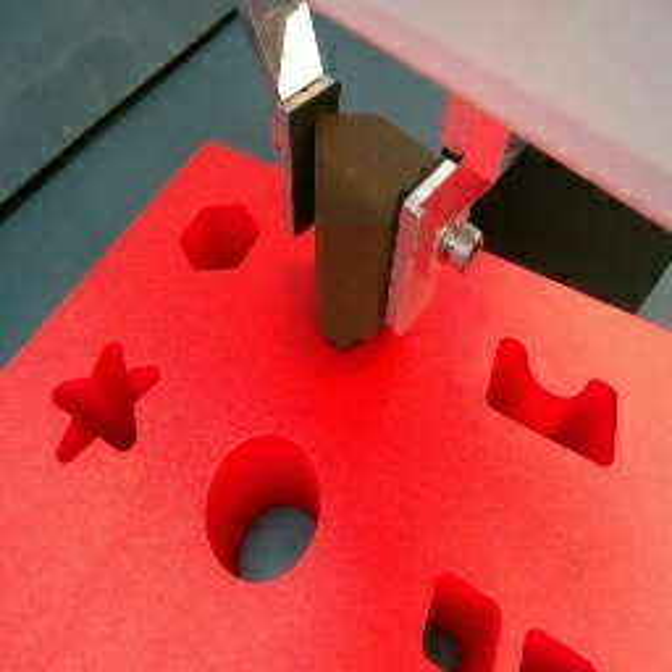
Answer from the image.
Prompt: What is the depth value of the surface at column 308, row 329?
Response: 0.156 metres

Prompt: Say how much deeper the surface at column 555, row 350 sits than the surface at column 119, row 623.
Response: 0.039 metres

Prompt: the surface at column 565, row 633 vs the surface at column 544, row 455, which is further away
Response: the surface at column 544, row 455

